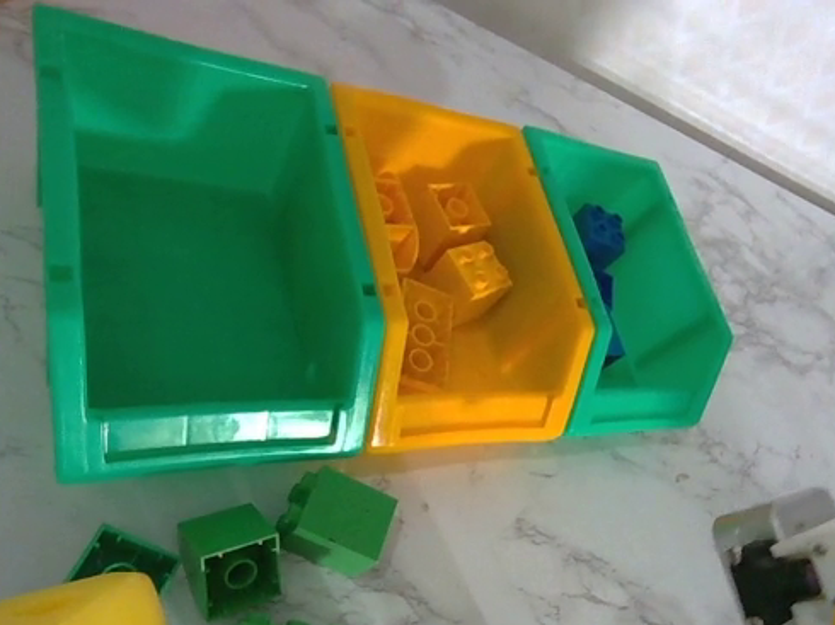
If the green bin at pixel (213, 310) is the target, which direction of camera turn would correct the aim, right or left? left
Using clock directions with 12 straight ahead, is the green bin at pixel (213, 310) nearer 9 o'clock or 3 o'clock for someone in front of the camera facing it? 3 o'clock
